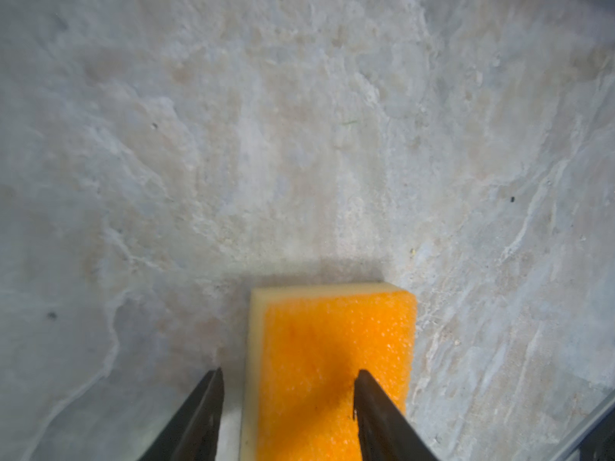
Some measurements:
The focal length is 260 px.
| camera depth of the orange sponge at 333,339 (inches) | 4 |
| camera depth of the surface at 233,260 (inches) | 4 |
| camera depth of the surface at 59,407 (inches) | 3 |
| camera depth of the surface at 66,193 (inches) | 3 |
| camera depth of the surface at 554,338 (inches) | 9 |
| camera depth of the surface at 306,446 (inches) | 4 |
